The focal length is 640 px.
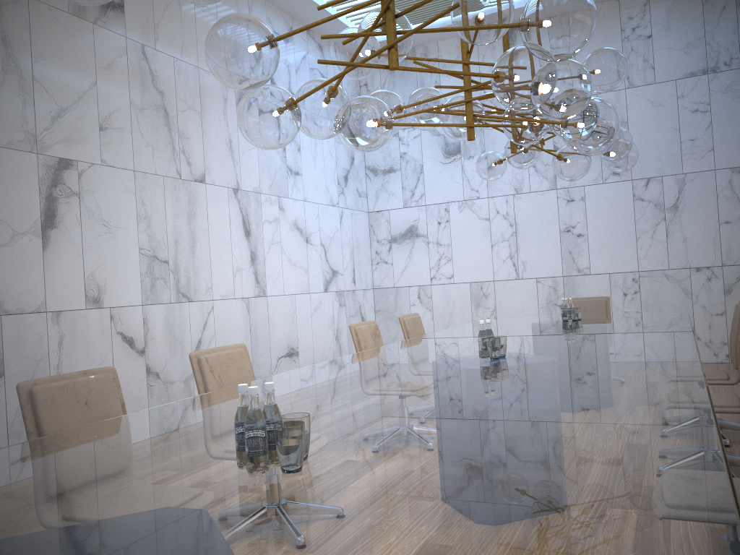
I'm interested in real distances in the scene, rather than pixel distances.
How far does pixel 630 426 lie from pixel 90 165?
5037 millimetres

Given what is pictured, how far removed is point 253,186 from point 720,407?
217 inches

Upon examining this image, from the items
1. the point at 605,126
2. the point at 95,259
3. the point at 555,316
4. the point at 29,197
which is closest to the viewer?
the point at 605,126

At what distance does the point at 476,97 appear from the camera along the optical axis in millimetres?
3482

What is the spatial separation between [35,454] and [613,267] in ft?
26.9

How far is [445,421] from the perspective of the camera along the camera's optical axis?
6.67ft

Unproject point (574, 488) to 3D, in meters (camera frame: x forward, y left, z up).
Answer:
(1.32, -0.42, -0.43)

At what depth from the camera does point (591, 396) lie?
90.1 inches

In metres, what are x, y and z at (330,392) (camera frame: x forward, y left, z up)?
(2.75, 0.17, -0.50)

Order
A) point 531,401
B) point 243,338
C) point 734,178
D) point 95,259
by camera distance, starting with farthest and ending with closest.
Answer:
point 734,178, point 243,338, point 95,259, point 531,401

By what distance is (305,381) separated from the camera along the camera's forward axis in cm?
314

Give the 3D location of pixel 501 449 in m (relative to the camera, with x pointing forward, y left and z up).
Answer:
(1.65, -0.34, -0.44)

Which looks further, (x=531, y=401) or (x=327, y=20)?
(x=327, y=20)

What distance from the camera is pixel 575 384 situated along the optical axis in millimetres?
2547

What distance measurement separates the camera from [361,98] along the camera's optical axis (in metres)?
3.20

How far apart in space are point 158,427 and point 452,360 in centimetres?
180

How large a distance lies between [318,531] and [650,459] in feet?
2.63

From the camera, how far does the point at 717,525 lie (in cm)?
108

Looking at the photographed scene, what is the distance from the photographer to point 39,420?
99.1 inches

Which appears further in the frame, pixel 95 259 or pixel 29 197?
pixel 95 259

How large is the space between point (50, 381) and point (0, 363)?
2.44 m

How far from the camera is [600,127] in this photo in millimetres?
3102

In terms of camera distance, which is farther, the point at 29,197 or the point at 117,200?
the point at 117,200
